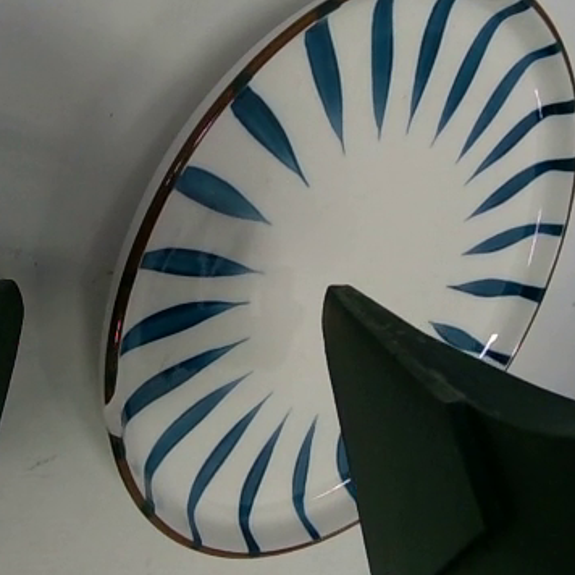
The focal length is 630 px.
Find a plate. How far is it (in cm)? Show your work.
Location: (386, 152)
Opposite edges: (120, 473), (554, 30)
Span in the image = sqrt((554 - 120)**2 + (473 - 30)**2) = 620 px
True span ~ 19.6 cm
Depth = focal length * true span / span in the image = 630 * 19.6 / 620 = 19.9 cm
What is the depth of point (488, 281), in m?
0.255
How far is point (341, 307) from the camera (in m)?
0.130
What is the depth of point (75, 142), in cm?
14.5
